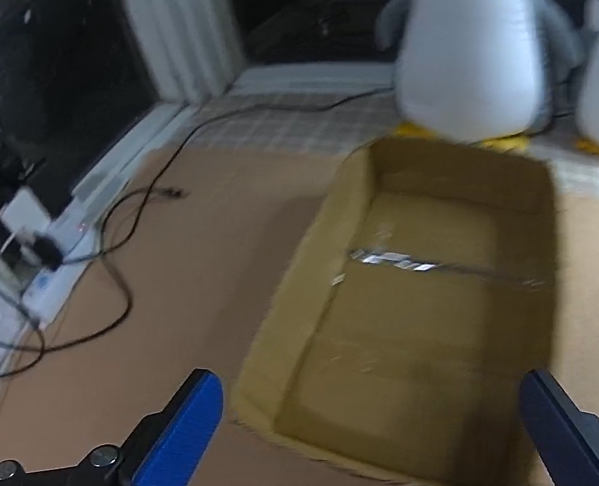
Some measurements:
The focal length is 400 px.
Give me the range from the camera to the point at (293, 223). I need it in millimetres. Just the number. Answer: 380
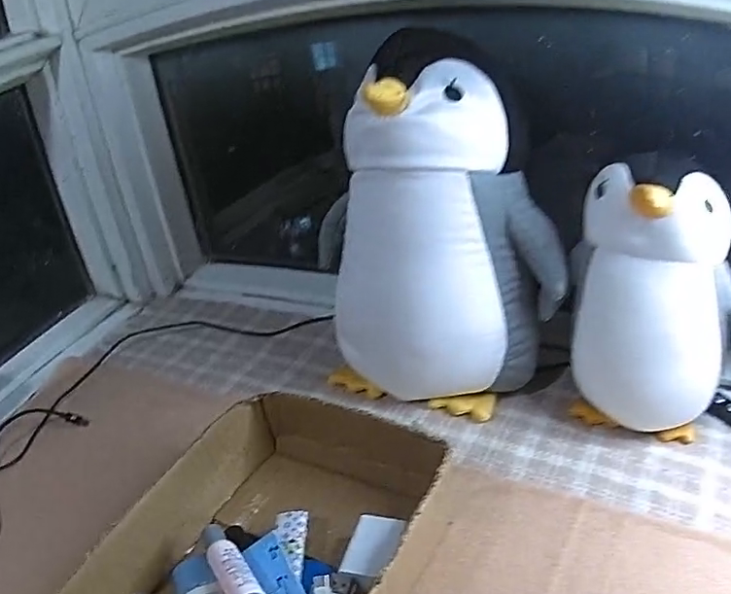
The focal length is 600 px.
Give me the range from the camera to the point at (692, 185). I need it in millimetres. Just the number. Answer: 356
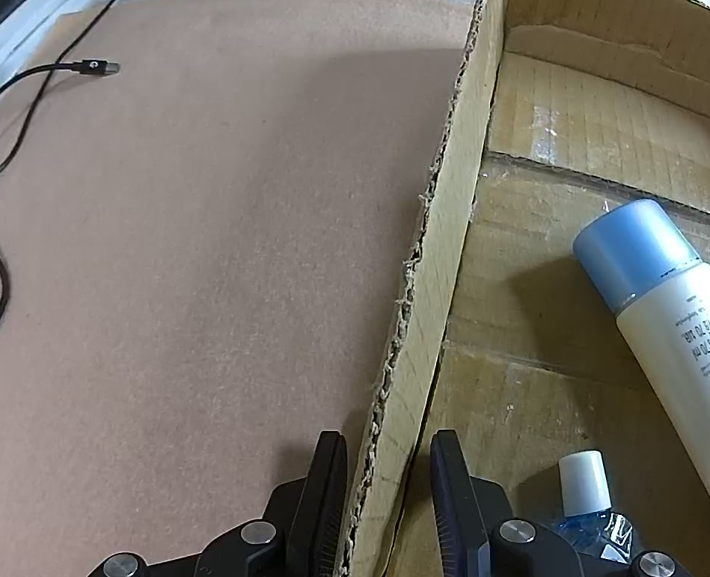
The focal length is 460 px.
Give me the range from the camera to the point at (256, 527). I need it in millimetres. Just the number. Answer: 77
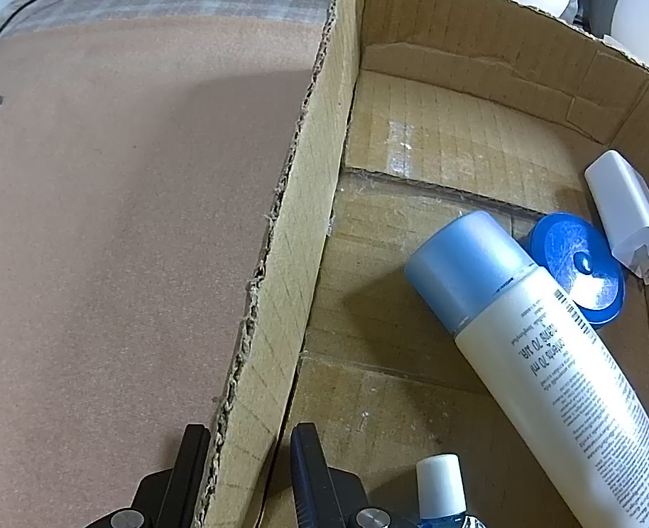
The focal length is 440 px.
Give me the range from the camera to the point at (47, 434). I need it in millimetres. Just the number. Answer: 120
